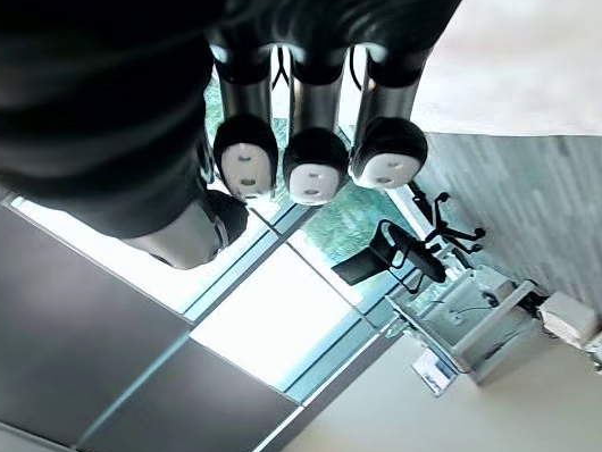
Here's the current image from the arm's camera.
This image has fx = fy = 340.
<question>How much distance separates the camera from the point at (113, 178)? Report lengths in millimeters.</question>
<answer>62</answer>
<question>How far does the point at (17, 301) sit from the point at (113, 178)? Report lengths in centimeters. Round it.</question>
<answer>293</answer>
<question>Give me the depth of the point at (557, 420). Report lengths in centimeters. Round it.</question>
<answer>215</answer>
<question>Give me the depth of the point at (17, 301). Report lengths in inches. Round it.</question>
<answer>88</answer>
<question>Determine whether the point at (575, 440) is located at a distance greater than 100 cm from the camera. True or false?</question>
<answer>True.</answer>
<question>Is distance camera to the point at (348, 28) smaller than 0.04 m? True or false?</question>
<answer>False.</answer>
